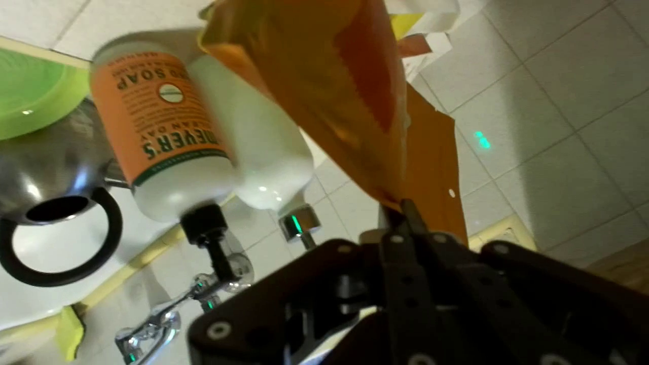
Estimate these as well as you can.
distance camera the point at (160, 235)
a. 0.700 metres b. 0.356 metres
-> a. 0.700 metres
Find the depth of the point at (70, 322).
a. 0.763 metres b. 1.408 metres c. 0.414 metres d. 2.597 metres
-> a. 0.763 metres
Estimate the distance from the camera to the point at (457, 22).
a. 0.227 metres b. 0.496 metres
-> b. 0.496 metres
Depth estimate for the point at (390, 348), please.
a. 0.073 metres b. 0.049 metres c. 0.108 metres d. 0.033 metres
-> a. 0.073 metres
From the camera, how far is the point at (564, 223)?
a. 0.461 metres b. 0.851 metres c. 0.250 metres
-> a. 0.461 metres
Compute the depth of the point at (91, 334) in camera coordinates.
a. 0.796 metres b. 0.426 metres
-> a. 0.796 metres
